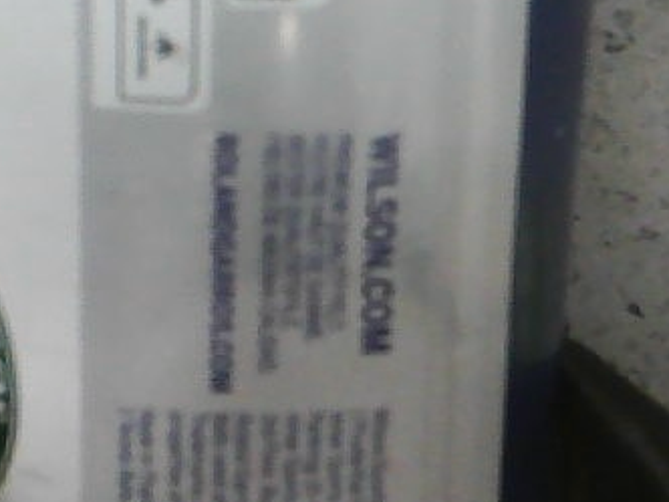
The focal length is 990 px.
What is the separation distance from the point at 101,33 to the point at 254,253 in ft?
0.07

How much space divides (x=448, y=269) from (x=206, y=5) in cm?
2.9

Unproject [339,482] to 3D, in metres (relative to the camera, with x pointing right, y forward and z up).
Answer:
(0.000, 0.083, -0.019)

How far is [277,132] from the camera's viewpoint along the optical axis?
0.249ft

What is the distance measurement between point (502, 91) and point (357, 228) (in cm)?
1.6

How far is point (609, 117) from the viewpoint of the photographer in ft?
0.55

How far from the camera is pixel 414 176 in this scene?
8.0cm

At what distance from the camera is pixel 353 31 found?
75mm

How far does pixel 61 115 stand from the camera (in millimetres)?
74

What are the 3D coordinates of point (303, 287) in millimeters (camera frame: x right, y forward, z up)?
(-2, 79, -3)

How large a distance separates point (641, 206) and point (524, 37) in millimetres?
99

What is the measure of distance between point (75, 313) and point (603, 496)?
0.05 meters

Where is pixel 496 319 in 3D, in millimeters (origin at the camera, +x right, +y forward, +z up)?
(14, 87, -6)

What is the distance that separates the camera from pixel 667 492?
0.274 feet

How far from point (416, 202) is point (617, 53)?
3.81 inches

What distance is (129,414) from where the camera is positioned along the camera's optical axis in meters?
0.08

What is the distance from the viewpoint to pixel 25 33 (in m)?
0.07

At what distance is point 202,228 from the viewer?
76 millimetres
